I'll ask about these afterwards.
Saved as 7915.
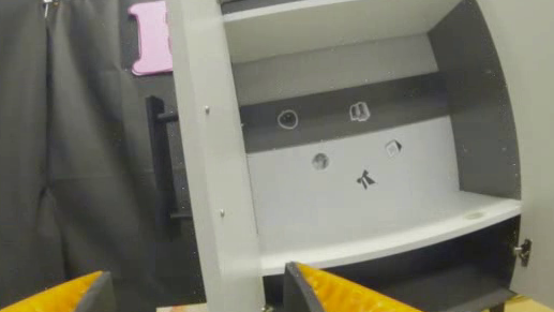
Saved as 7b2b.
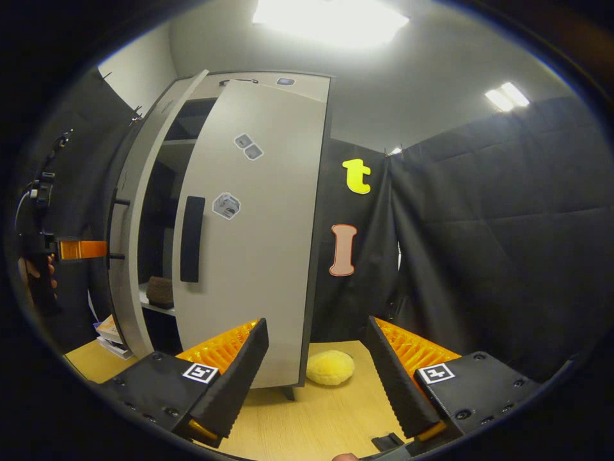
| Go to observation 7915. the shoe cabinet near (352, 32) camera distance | 692 millimetres |
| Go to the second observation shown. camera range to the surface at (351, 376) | 588 millimetres |
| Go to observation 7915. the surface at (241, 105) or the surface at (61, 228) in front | the surface at (241, 105) |
